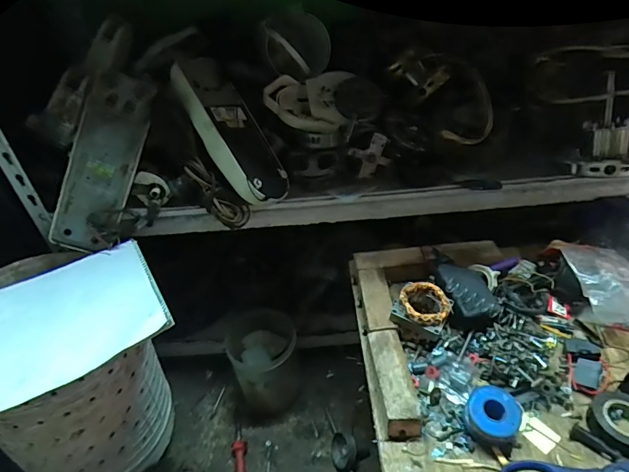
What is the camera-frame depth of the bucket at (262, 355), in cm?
85.2
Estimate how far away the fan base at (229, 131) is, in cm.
68.2
